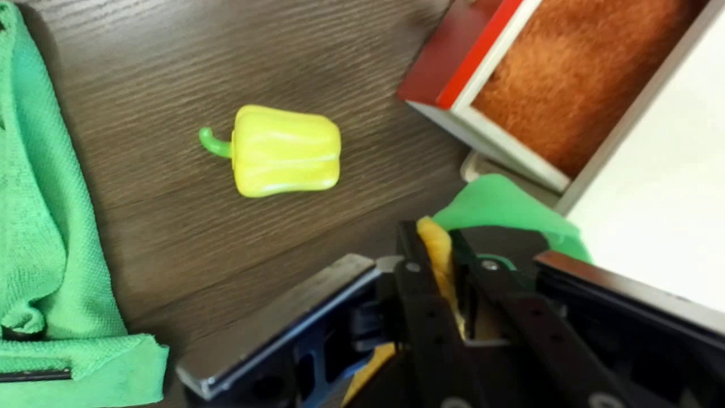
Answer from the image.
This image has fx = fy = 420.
Is it more than 10cm from the camera to the yellow pepper seen at (285,152)?
Yes

Compute the depth of the carrot plush seen at (437,247) in camera coordinates. No need to be exact.
About 15cm

Checking: how far is the surface at (455,175) from my camera right now? No need to be exact.
About 28cm

the surface at (80,76) vs the surface at (315,378), which is further away
The surface at (80,76)

Range to the surface at (239,117)? No need to be exact.
About 22cm

Could you figure out which of the surface at (135,310) and the surface at (30,103) is farther away?
The surface at (135,310)

